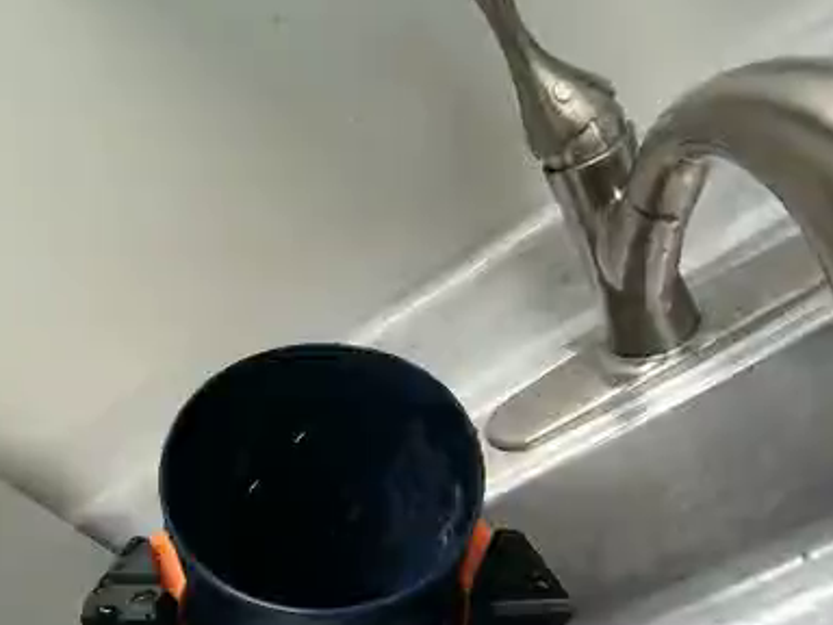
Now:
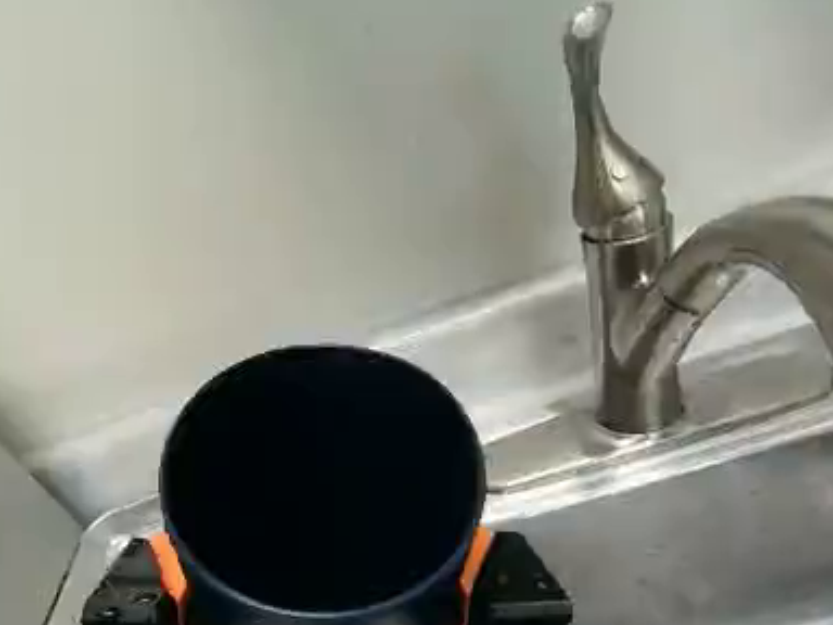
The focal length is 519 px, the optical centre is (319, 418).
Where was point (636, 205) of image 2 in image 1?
[589, 122]
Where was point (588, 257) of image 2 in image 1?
[556, 187]
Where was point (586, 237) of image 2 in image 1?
[548, 168]
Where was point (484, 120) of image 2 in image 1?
[423, 78]
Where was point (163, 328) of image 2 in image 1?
[165, 361]
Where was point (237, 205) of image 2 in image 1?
[203, 225]
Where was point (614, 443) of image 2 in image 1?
[635, 370]
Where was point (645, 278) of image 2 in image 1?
[619, 195]
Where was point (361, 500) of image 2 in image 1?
[351, 487]
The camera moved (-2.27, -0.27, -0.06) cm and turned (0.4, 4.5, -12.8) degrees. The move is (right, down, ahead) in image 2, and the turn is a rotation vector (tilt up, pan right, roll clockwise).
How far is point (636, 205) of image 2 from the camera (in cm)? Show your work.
Same point in image 1: (589, 122)
Lens distortion: small
Corrected for the turn = (589, 122) rotated by (-0.4, -4.5, 12.8) degrees = (594, 198)
Parallax in x = 594 - 636 = -42 px
Pixels from centre = 594 - 319 = 275 px
Depth = (focal length * move right - pixels from centre * move ahead) / parallax = (519 * (-2.27) - 275 * (-0.06)) / (-42) = (-1178.13 - (-16.5)) / (-42) = -1161.63 / (-42) = 27.7 cm
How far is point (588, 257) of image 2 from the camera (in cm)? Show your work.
Same point in image 1: (556, 187)
Lens distortion: small
Corrected for the turn = (556, 187) rotated by (-0.4, -4.5, 12.8) degrees = (551, 251)
Parallax in x = 551 - 588 = -37 px
Pixels from centre = 551 - 319 = 232 px
Depth = (focal length * move right - pixels from centre * move ahead) / parallax = (519 * (-2.27) - 232 * (-0.06)) / (-37) = (-1178.13 - (-13.92)) / (-37) = -1164.21 / (-37) = 31.5 cm
